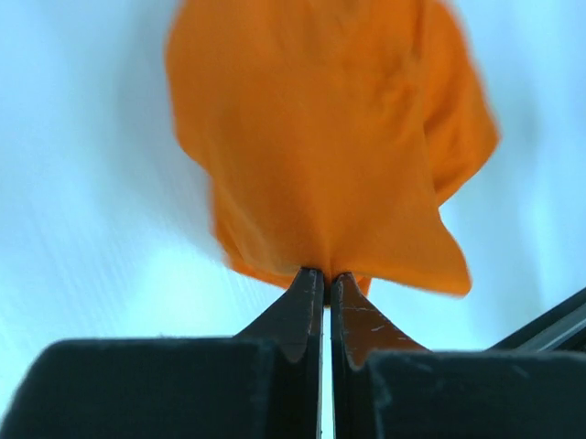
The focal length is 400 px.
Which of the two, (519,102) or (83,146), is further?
(519,102)

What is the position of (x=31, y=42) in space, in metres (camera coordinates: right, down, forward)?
(-0.154, -0.105, 0.245)

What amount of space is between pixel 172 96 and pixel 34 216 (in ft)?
0.372

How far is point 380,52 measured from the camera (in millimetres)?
272

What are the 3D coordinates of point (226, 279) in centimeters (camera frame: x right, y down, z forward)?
(-4.9, 4.5, 29.9)

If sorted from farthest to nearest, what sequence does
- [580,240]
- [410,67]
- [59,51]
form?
[580,240] → [410,67] → [59,51]

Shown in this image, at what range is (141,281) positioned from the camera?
0.913ft

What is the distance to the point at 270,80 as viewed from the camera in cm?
24.6

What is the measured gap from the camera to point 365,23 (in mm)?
266

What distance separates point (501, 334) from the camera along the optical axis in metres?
0.410

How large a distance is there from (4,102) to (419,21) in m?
0.277

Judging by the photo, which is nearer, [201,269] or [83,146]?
[83,146]

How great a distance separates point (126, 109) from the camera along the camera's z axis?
0.266 meters

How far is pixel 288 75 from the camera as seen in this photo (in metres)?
0.248

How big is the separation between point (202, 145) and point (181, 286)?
0.101 metres

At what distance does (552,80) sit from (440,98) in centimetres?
19.9

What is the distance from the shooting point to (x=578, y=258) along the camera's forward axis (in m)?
0.446

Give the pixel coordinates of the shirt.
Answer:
(324, 136)
